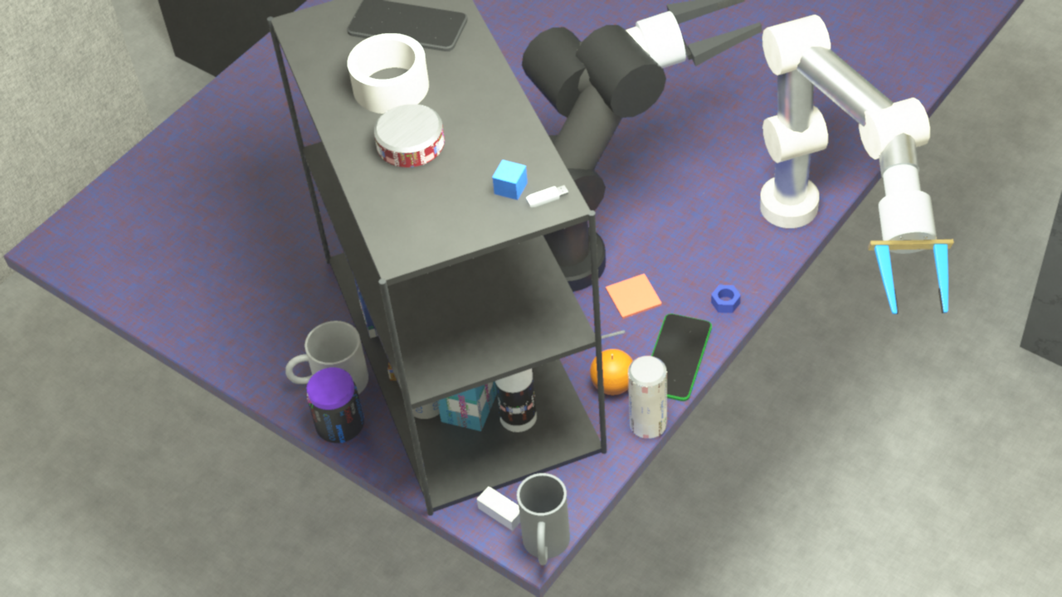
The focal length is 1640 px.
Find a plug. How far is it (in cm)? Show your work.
Position in the image: (546, 196)
Opposite edges: (527, 203), (566, 189)
Size in the image = √((566 − 527)² + (203 − 189)²) = 41 px
Real size ≈ 5.0 cm
Depth = focal length × real size ÷ size in the image = 1640 × 5.0 ÷ 41 = 200.0 cm
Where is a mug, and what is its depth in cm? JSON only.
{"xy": [333, 352], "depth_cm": 247.0}
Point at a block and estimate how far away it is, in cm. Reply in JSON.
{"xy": [509, 180], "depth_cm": 196.0}
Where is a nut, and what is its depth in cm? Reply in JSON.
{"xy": [725, 304], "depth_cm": 248.1}
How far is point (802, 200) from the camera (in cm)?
257.9
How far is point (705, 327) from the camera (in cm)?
247.1
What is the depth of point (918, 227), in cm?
223.4
